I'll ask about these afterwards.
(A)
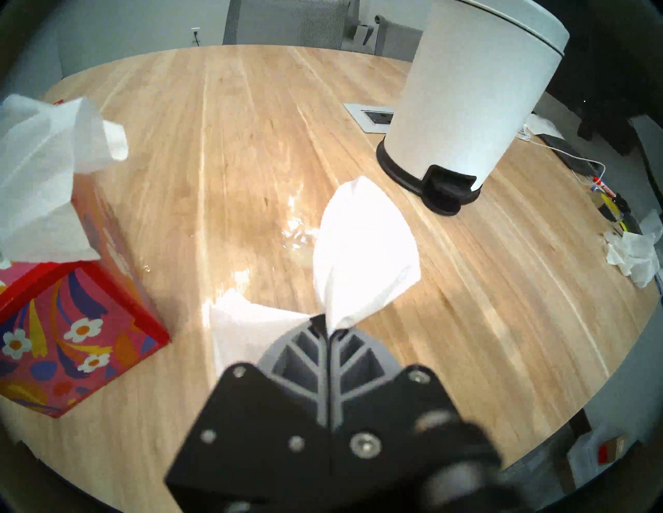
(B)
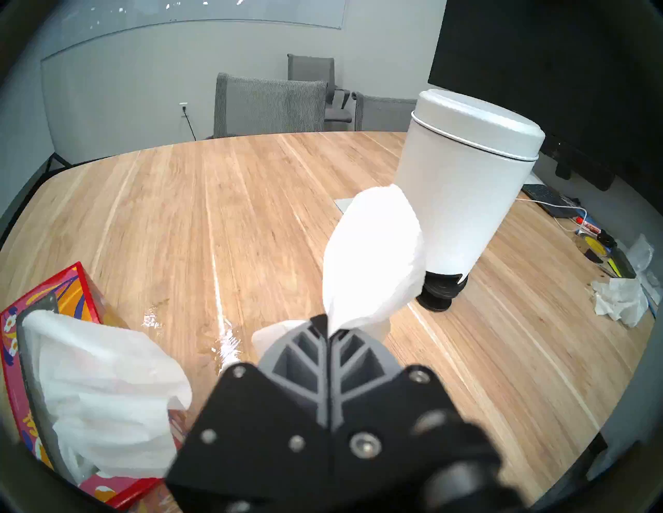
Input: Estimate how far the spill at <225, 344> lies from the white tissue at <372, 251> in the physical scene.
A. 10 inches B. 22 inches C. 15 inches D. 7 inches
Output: A
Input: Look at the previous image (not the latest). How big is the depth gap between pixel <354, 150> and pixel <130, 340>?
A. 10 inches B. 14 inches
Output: A
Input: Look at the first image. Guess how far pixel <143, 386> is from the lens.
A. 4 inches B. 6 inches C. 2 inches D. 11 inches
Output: B
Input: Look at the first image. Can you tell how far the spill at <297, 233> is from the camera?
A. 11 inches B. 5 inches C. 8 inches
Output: A
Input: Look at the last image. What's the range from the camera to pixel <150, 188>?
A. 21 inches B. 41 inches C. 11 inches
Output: A
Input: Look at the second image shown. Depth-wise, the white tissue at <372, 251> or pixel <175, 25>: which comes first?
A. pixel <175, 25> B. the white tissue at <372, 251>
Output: B
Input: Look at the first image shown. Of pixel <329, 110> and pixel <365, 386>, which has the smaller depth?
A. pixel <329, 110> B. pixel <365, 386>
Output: B
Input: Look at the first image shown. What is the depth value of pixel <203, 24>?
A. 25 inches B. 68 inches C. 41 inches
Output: B
